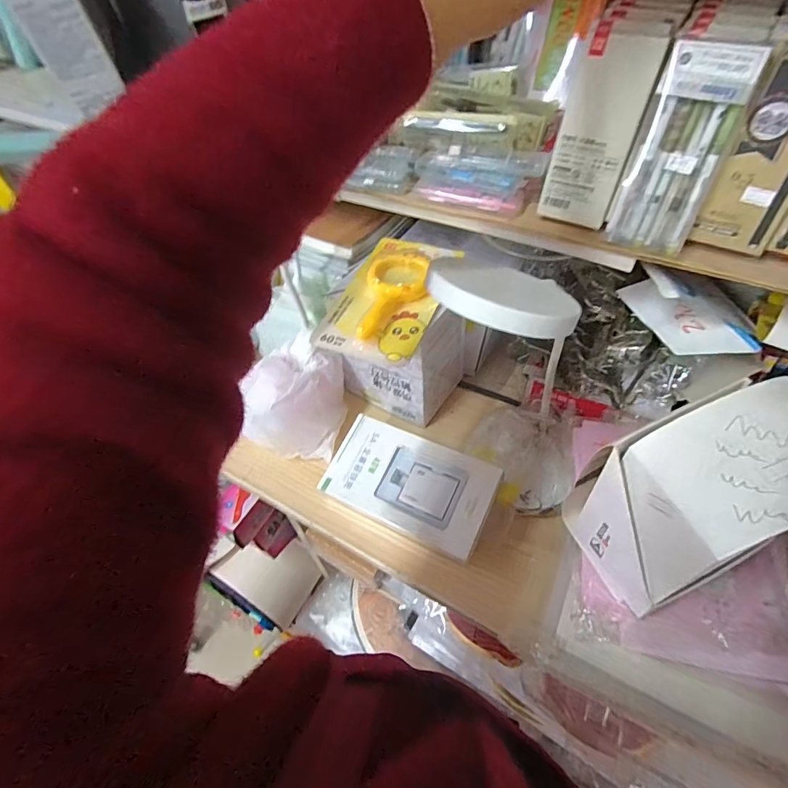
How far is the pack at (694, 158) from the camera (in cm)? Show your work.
Edges: (725, 43), (640, 250)
Actual size ≈ 19.3 cm
Apparent size = sqrt((725 - 640)^2 + (250 - 43)^2) = 224 px
Focal length ≈ 440 px
Depth = focal length * actual size / apparent size = 440 * 19.3 / 224 = 37.9 cm
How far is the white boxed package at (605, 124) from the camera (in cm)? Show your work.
Edges: (634, 22), (561, 221)
Actual size ≈ 19.4 cm
Apparent size = sqrt((634 - 561)^2 + (221 - 22)^2) = 212 px
Depth = focal length * actual size / apparent size = 440 * 19.4 / 212 = 40.3 cm
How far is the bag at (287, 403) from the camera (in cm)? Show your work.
Edges: (302, 332), (302, 459)
Actual size ≈ 15.4 cm
Apparent size = 459 - 332 = 127 px
Depth = focal length * actual size / apparent size = 440 * 15.4 / 127 = 53.4 cm
